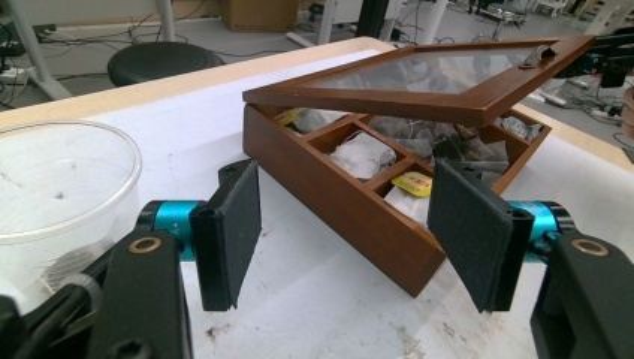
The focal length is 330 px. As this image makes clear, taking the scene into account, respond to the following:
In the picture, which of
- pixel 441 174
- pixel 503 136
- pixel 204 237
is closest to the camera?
pixel 204 237

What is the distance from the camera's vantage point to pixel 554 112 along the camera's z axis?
2.328 m

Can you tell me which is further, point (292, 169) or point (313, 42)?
point (313, 42)

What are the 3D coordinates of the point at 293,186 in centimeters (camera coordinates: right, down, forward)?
(-1.9, 0.5, 26.6)

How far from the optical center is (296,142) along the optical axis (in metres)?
0.242

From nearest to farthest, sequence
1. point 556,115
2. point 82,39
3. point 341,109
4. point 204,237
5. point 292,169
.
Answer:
point 204,237 → point 341,109 → point 292,169 → point 82,39 → point 556,115

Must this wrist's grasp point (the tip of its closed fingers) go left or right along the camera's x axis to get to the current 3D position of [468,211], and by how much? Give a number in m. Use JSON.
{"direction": "right", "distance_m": 0.031}

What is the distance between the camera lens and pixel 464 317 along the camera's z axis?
21.6cm

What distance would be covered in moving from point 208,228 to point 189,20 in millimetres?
2759

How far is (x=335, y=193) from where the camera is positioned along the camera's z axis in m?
0.233

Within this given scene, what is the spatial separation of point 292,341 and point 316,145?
0.461 feet

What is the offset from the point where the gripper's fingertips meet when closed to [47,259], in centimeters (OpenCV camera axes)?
(-10.6, 2.7, 0.3)

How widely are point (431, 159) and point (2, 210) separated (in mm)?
270

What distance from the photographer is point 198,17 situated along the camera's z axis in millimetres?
2424

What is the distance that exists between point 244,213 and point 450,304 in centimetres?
18.8

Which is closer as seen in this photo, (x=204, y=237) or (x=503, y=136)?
(x=204, y=237)

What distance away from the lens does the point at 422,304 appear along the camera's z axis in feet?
0.715

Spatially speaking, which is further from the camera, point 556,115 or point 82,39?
point 556,115

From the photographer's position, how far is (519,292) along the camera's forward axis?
0.239 meters

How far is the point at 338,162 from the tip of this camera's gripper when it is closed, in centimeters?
12.6

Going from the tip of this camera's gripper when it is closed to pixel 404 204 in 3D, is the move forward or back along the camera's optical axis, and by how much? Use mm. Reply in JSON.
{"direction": "forward", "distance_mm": 99}

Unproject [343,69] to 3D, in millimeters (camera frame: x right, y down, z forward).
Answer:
(27, -114, 336)

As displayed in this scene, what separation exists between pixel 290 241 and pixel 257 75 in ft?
0.912

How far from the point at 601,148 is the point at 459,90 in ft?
1.394

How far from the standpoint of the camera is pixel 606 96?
8.874ft

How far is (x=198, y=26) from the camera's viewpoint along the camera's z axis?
2338mm

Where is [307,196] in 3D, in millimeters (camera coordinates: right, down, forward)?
(-8, 14, 259)
